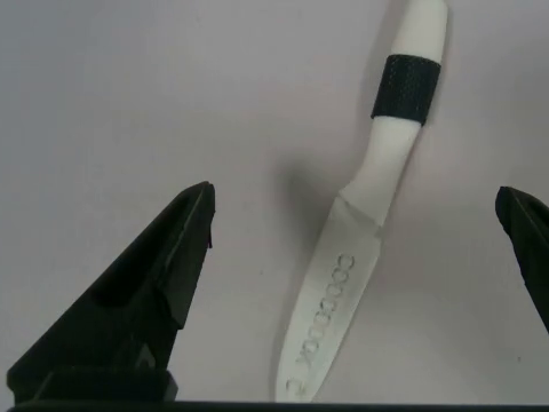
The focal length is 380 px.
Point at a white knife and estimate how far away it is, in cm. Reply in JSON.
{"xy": [348, 246], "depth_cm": 17.1}
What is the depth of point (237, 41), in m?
0.167
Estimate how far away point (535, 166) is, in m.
0.173
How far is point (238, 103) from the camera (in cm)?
16.9
